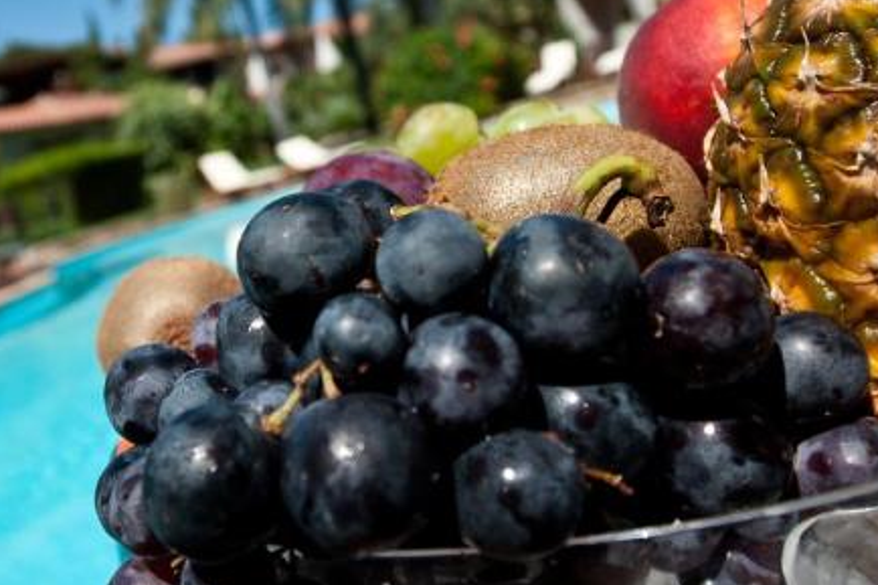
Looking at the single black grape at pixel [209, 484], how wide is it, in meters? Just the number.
0.021
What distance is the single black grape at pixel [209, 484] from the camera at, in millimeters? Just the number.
150
